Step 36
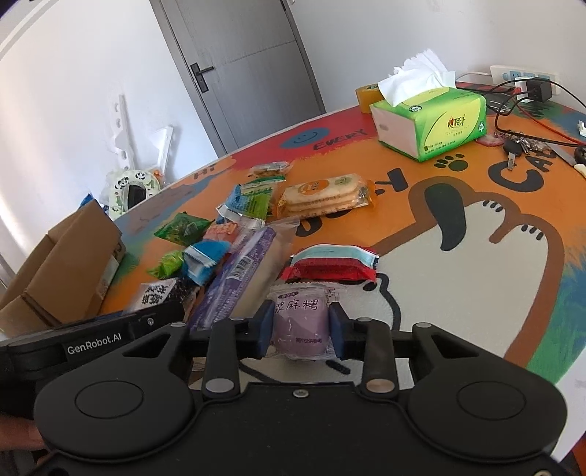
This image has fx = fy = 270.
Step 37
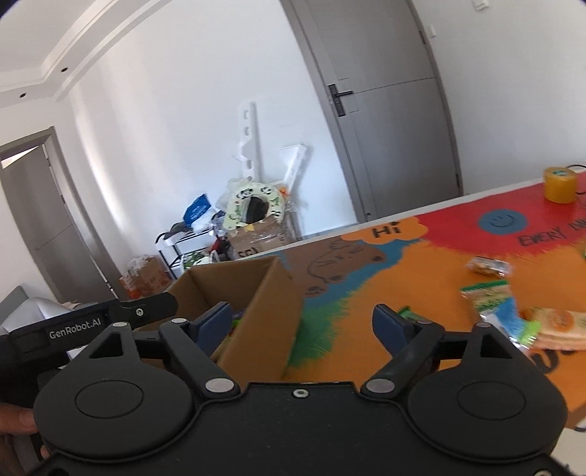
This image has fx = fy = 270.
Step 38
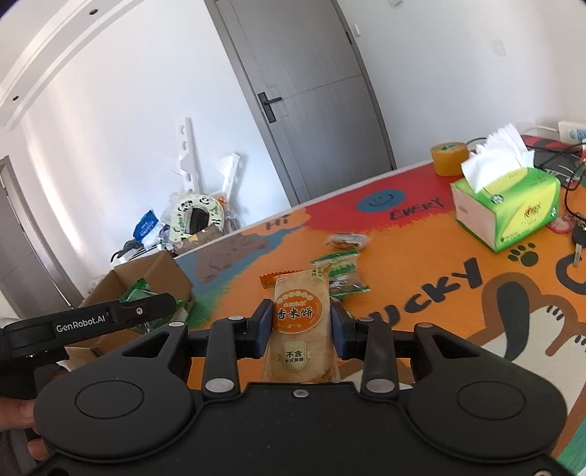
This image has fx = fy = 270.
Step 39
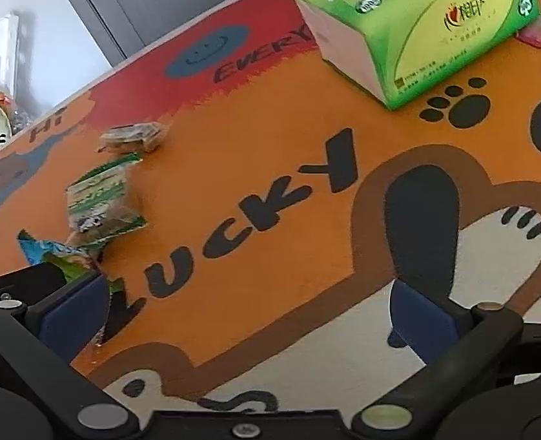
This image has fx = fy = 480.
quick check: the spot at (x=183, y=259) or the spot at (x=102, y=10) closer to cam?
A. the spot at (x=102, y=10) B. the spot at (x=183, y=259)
B.
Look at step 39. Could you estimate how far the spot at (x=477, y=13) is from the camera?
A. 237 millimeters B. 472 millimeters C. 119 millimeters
A.
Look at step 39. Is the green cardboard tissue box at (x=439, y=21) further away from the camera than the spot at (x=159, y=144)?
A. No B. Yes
A.
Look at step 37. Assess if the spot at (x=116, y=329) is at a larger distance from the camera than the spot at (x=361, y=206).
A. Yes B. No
B.
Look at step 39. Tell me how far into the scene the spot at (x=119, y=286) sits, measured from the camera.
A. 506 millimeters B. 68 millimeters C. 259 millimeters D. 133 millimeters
C.
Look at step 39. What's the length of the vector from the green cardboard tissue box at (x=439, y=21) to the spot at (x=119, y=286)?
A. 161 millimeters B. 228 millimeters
B.
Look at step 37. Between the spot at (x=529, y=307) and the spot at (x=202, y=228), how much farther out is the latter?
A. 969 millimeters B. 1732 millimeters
B.
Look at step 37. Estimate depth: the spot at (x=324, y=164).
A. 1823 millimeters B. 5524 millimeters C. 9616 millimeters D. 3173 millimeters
A.
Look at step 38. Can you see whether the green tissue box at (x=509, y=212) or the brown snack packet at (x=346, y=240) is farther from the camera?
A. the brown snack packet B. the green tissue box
A.
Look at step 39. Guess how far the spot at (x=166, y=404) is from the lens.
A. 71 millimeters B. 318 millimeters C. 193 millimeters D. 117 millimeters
C.
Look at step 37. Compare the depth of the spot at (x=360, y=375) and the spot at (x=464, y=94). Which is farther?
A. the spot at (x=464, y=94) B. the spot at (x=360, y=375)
A.
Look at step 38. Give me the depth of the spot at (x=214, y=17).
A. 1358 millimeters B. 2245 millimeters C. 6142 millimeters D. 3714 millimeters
A.
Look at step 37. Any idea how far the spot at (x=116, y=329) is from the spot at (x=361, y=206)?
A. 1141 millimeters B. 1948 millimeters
B.
